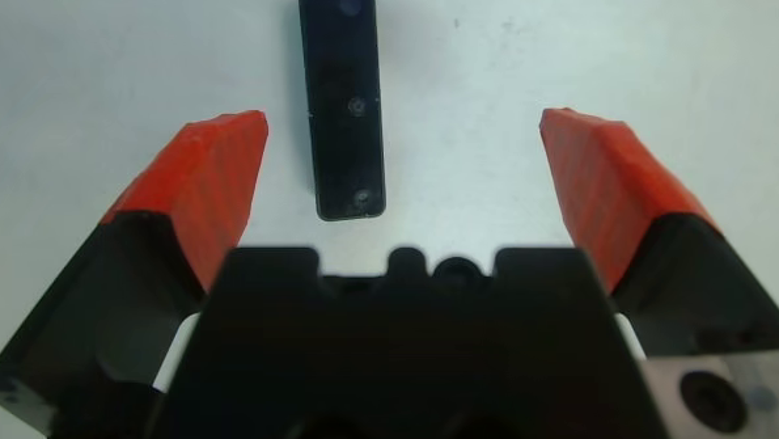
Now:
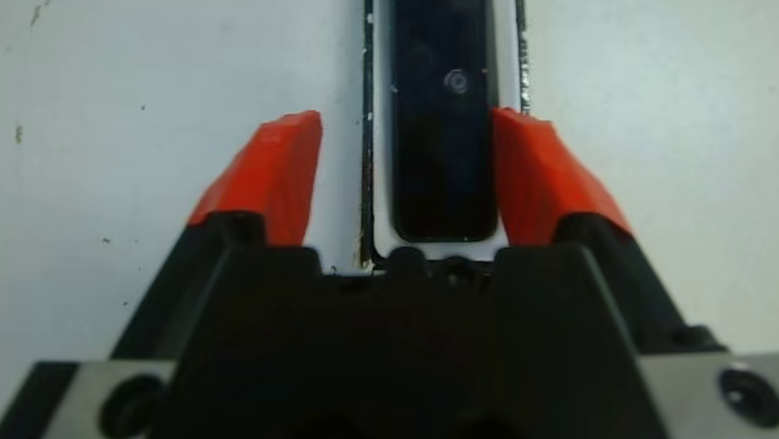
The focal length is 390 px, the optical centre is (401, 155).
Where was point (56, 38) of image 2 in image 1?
out of view
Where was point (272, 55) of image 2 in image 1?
out of view
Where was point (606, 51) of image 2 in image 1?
out of view
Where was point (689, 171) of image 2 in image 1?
out of view
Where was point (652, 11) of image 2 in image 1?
out of view
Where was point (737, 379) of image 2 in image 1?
on the gripper
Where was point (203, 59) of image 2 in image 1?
out of view
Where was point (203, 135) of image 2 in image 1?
out of view
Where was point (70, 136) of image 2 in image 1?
out of view
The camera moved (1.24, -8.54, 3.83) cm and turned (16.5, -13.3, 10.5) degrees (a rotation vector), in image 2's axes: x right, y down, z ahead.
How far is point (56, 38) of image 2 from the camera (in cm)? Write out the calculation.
Match in image 1: out of view, so can't triangulate
Estimated depth ≈ 14.8 cm
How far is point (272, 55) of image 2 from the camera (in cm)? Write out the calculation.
Match in image 1: out of view, so can't triangulate
Estimated depth ≈ 14.2 cm
